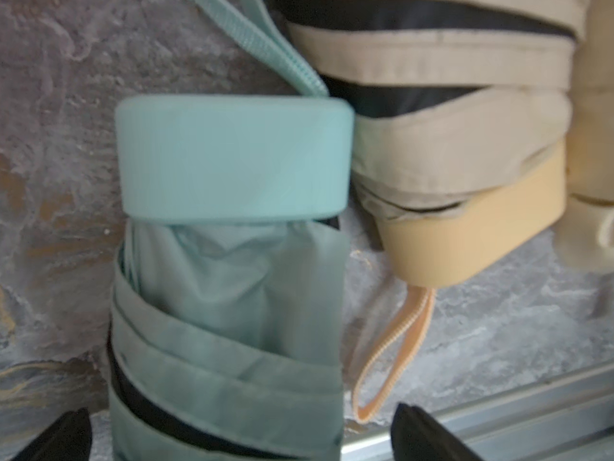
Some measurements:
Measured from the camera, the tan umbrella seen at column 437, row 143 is 7.2cm away.
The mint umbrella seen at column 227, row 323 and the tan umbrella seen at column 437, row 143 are 5.6cm apart.
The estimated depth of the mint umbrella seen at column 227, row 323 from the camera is 6.9cm.
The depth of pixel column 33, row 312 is 7.9cm.
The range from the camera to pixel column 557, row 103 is 8.5cm.
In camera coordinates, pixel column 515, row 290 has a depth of 14.9cm.
